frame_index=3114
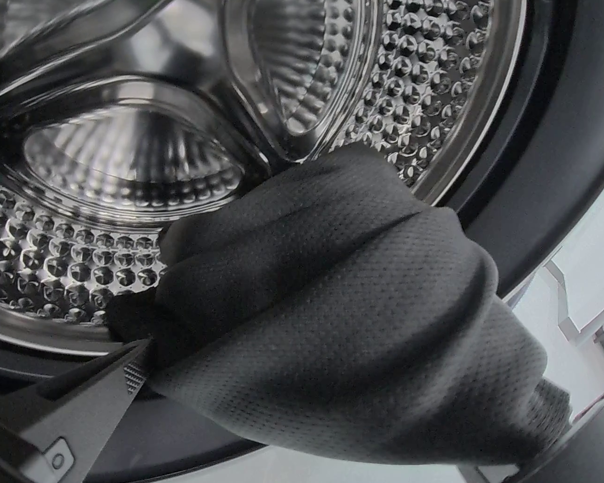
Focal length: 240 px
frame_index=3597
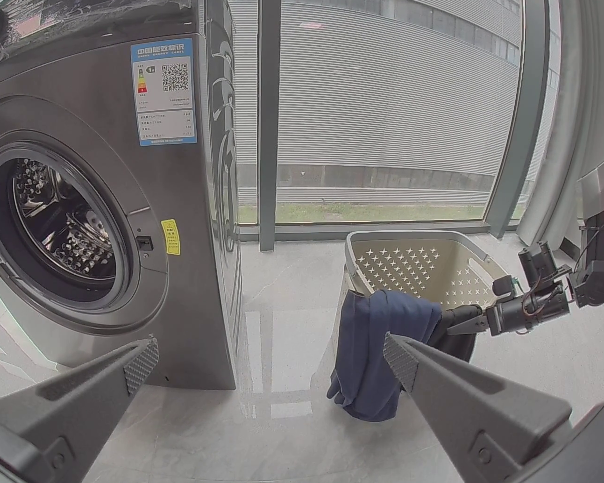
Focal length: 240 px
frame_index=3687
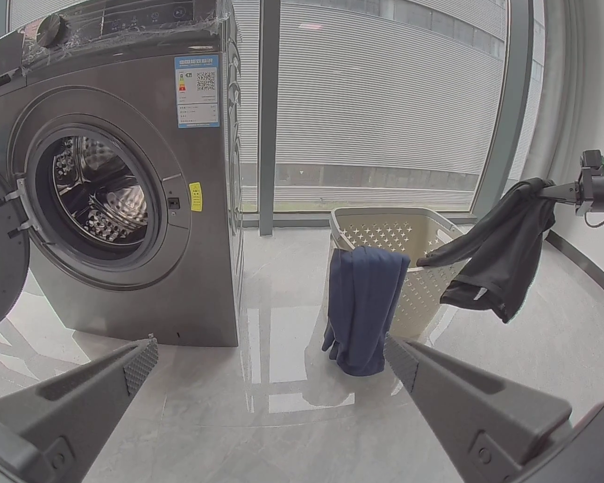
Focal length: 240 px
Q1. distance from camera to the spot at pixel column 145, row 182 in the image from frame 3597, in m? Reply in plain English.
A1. The distance between the camera and the spot at pixel column 145, row 182 in the image from frame 3597 comes out to 0.245 metres.

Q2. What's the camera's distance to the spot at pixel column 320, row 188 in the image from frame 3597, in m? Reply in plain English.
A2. The spot at pixel column 320, row 188 in the image from frame 3597 has a depth from the camera of 1.170 metres.

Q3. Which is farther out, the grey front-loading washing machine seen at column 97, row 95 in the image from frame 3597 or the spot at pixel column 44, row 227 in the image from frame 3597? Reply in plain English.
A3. In terms of distance to the camera, between the grey front-loading washing machine seen at column 97, row 95 in the image from frame 3597 and the spot at pixel column 44, row 227 in the image from frame 3597 the larger belongs to the spot at pixel column 44, row 227 in the image from frame 3597.

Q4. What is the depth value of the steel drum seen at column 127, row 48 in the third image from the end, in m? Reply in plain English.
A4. The steel drum seen at column 127, row 48 in the third image from the end has a depth from the camera of 0.139 metres.

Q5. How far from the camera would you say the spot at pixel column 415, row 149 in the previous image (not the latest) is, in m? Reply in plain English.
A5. The distance between the camera and the spot at pixel column 415, row 149 in the previous image (not the latest) comes out to 1.150 metres.

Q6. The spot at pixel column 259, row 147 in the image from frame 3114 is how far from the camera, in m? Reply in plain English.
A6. The distance between the lens and the spot at pixel column 259, row 147 in the image from frame 3114 is 0.309 metres.

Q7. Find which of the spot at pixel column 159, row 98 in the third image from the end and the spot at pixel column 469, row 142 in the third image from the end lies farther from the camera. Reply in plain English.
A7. Comparing how far the spot at pixel column 159, row 98 in the third image from the end and the spot at pixel column 469, row 142 in the third image from the end are from the camera, the farther is the spot at pixel column 469, row 142 in the third image from the end.

